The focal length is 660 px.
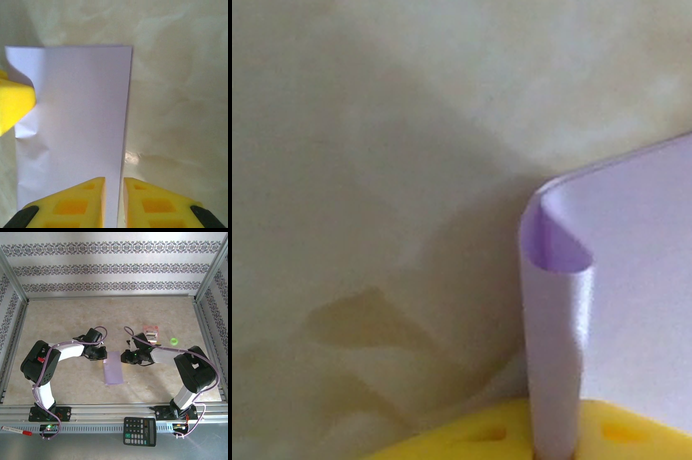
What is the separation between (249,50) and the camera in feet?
0.230

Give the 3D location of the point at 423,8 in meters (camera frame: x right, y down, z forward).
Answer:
(-0.004, -0.025, 0.075)

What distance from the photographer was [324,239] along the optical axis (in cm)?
7.8

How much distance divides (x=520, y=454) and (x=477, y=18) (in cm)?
5.1

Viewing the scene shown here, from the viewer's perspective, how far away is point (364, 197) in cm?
7.8

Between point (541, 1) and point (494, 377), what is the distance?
0.050 m

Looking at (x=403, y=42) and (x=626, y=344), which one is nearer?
(x=403, y=42)

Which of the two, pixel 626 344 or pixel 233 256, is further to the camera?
pixel 626 344

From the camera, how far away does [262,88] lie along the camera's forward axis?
0.235ft

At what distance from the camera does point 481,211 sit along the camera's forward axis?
8.4 centimetres

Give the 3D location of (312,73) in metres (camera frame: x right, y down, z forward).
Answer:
(-0.016, -0.017, 0.073)

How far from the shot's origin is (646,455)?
0.238ft

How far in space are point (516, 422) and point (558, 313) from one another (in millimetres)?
18

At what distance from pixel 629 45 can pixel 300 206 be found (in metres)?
0.047

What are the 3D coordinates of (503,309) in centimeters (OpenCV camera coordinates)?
(0.6, 1.1, 8.9)

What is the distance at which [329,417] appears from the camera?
0.084 meters

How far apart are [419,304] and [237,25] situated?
0.125 feet

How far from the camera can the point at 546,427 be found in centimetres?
7.7

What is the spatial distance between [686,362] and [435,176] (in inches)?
2.07

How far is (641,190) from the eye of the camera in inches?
3.57

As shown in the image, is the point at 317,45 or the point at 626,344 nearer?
the point at 317,45
